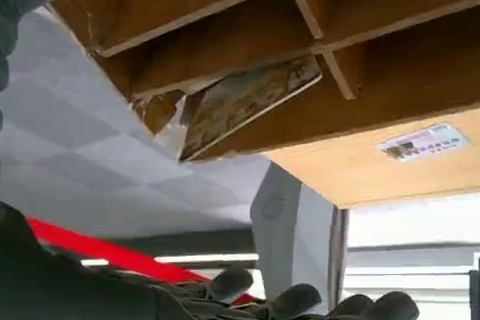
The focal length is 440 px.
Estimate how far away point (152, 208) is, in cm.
340.2
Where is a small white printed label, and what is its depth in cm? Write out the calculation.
Pixel: (438, 139)
Edge pixels: (386, 154), (460, 133)
Apparent span = sqrt((460 - 386)**2 + (154 - 133)**2) = 77 px
Real span ~ 8.4 cm
Distance from the camera = focal length * real span / apparent span = 440 * 8.4 / 77 = 48.0 cm
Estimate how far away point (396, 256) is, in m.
3.620
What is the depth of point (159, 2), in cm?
18.3
